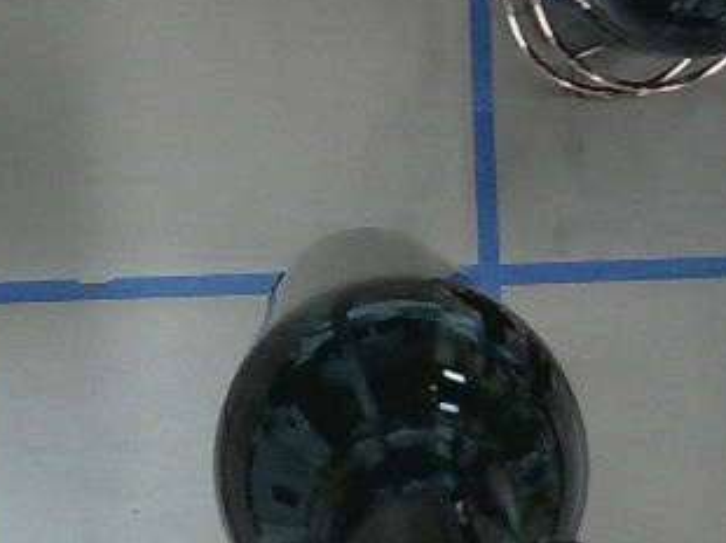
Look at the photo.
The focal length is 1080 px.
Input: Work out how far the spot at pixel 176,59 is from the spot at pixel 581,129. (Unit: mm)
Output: Approximately 187mm.
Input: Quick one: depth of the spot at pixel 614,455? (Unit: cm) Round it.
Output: Approximately 51cm.
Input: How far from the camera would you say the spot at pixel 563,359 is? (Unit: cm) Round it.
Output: Approximately 51cm.
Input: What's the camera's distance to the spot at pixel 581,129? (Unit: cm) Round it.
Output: Approximately 49cm.
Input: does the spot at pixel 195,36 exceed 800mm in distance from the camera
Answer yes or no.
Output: No.
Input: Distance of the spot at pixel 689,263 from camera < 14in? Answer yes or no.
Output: No.
